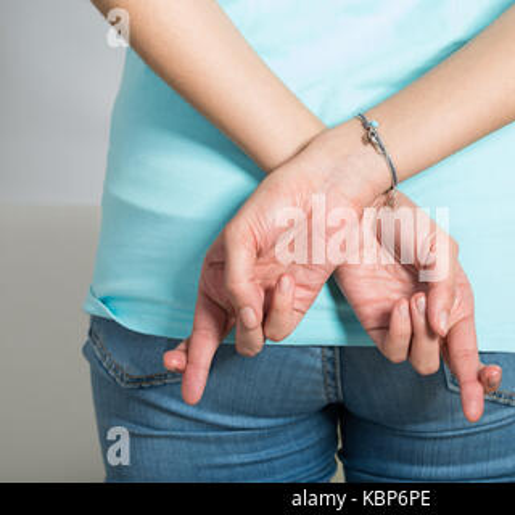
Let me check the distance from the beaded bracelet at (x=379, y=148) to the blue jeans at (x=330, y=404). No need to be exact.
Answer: 21 centimeters
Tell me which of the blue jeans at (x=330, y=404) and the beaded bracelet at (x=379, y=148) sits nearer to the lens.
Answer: the beaded bracelet
